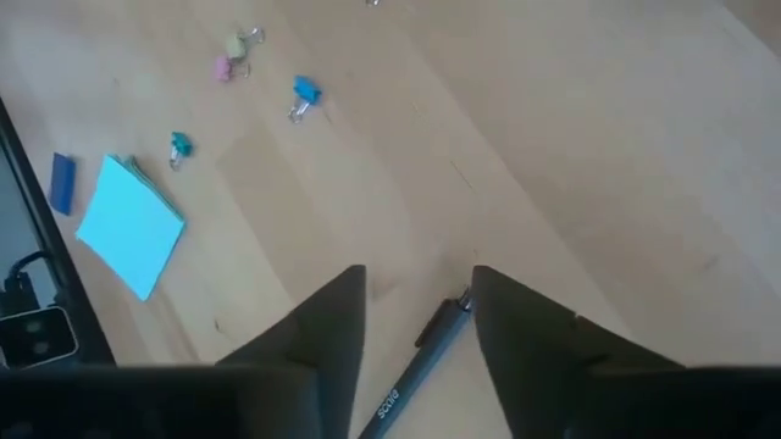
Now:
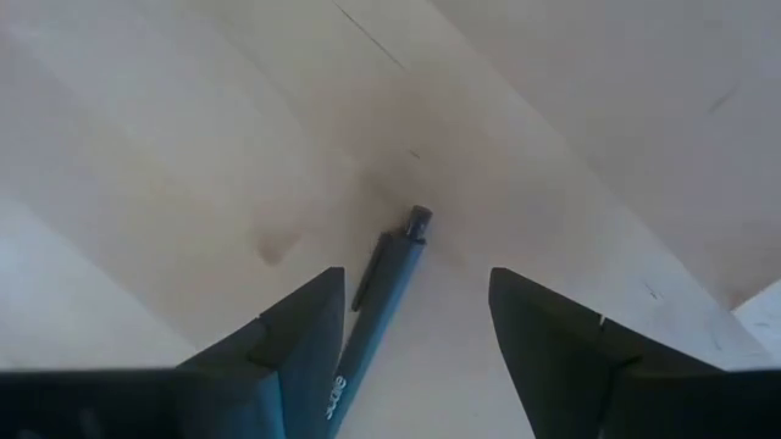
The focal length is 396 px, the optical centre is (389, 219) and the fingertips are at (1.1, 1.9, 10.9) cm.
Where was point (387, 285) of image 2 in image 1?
[440, 334]
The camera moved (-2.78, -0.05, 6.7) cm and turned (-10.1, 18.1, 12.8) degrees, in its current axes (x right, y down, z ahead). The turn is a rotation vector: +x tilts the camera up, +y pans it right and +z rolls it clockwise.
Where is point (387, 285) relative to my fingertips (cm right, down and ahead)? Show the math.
Match in image 1: (440, 334)
Lens distortion: small
Corrected for the turn = (440, 334) rotated by (10.1, -18.1, -12.8) degrees = (331, 262)
Parallax in x = 331 − 387 = -56 px
Pixels from centre = 331 − 389 = -58 px
Depth = (focal length × move right − pixels from centre × move ahead) ÷ parallax = (396 × (-2.78) − (-58) × 6.7) ÷ (-56) = (-1100.88 − (-388.6)) ÷ (-56) = -712.28 ÷ (-56) = 12.7 cm
Right of the camera = (x − centre x) × depth ÷ focal length = (387 − 389) × 12.7 ÷ 396 = -0.1 cm
Down from the camera = (y − centre y) × depth ÷ focal length = (285 − 219) × 12.7 ÷ 396 = 2.1 cm
Offset = (right, down, depth) − fingertips = (-0.1, 2.1, 12.7) − (1.1, 1.9, 10.9) = (-1.2, 0.2, 1.8) cm
Between the fingers? no
